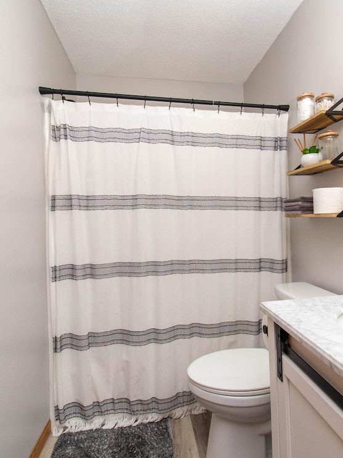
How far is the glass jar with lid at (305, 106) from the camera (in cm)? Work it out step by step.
Opposite edges: (304, 92), (304, 120)
True size ≈ 14.6 cm
Size in pixels = 120 − 92 = 28 px
Focal length ≈ 300 px
Distance from the camera = focal length × true size ÷ size in pixels = 300 × 14.6 ÷ 28 = 156.4 cm
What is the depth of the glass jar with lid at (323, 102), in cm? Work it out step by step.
Opposite edges: (325, 92), (325, 111)
True size ≈ 9.3 cm
Size in pixels = 111 − 92 = 19 px
Distance from the camera = focal length × true size ÷ size in pixels = 300 × 9.3 ÷ 19 = 146.8 cm
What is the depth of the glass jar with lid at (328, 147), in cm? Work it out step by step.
Opposite edges: (329, 130), (329, 160)
True size ≈ 14.4 cm
Size in pixels = 160 − 130 = 30 px
Distance from the camera = focal length × true size ÷ size in pixels = 300 × 14.4 ÷ 30 = 144.0 cm
